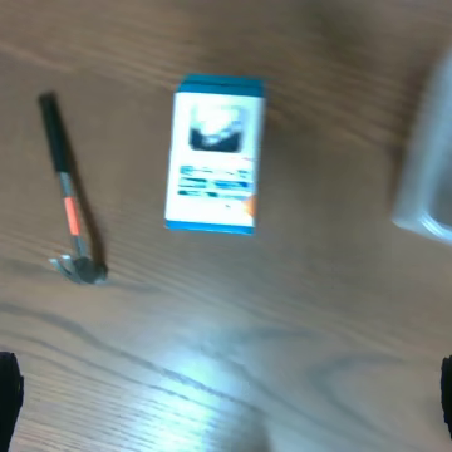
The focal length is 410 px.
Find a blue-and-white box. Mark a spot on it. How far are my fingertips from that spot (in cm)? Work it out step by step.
Where the fingertips would meet: pixel (239, 370), depth ~ 9.5 cm
Blue-and-white box: pixel (217, 124), depth ~ 36.8 cm
Forward = object depth - fingertip depth = 36.8 - 9.5 = 27.3 cm
Right of the fingertips ~ -2.3 cm
Down from the fingertips ~ -12.5 cm
Total distance = sqrt(forward**2 + right**2 + down**2) = sqrt(27.3**2 + (-2.3)**2 + (-12.5)**2) = 30.1 cm
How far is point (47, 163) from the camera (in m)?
0.389
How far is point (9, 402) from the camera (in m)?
0.091
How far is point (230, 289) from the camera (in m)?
0.377
